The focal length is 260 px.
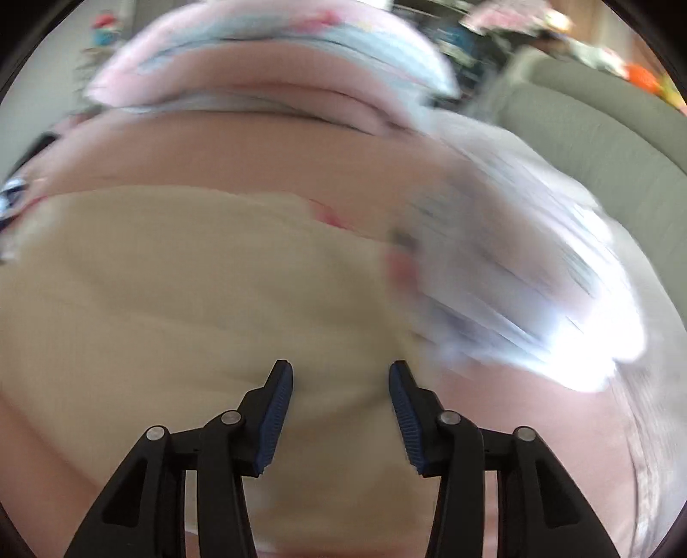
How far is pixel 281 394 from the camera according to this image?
9.8cm

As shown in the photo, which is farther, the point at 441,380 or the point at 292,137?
the point at 292,137

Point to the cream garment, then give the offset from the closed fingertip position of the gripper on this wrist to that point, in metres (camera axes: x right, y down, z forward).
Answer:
(193, 300), offset (-0.095, -0.034, 0.019)

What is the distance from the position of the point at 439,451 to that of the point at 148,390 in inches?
5.76

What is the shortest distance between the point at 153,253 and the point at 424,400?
0.660 feet

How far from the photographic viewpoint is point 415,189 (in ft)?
1.134

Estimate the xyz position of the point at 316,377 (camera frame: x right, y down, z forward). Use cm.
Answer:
(-1.4, 4.3, 13.6)

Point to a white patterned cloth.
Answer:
[536,279]

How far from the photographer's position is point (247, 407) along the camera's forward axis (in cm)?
8.3

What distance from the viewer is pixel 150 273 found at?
0.153 metres

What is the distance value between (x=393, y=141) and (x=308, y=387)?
1.694ft

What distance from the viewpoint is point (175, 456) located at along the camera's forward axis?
0.197 feet

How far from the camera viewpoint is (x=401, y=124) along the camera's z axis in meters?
0.523

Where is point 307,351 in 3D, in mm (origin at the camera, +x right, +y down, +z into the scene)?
(-20, 30, 143)

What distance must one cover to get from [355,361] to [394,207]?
22.3 centimetres

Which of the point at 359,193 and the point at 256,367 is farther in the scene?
the point at 359,193

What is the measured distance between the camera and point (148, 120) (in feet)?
1.597

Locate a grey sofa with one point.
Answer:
(601, 142)

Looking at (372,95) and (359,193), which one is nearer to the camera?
(359,193)

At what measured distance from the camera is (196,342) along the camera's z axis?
0.135m
